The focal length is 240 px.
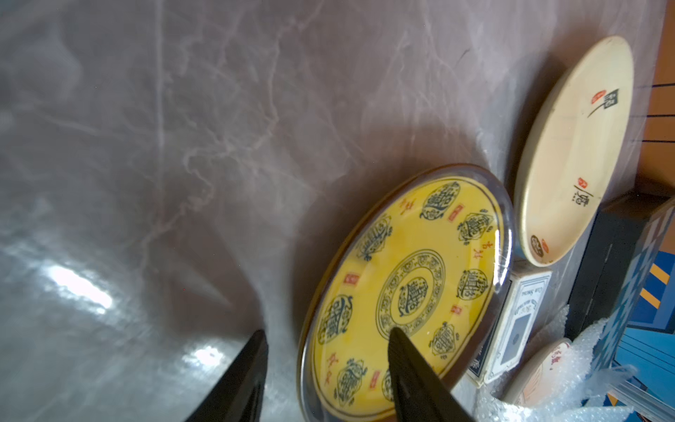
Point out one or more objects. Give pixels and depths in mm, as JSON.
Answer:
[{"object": "dark-rimmed yellow patterned plate", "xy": [409, 278], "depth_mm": 133}]

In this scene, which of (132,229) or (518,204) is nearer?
(132,229)

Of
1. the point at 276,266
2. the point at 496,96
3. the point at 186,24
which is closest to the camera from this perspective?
the point at 186,24

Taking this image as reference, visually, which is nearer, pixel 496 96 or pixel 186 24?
pixel 186 24

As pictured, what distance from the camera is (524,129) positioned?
0.16 meters

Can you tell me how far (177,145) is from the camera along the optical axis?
0.07 m

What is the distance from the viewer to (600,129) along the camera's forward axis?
19.9 centimetres

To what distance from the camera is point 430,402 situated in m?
0.06

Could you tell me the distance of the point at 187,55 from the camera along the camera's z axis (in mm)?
65

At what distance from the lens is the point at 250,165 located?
0.262 feet

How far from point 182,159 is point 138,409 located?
0.08m

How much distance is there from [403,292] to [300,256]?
0.230ft

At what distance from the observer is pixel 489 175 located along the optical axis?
4.83 inches

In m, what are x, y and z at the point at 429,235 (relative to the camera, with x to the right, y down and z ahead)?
(0.055, 0.015, 0.131)

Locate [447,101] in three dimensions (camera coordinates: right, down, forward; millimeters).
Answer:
(58, -49, 117)

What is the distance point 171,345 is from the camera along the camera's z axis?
0.08 metres

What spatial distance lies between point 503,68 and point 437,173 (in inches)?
3.18

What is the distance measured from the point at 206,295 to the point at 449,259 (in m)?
0.13
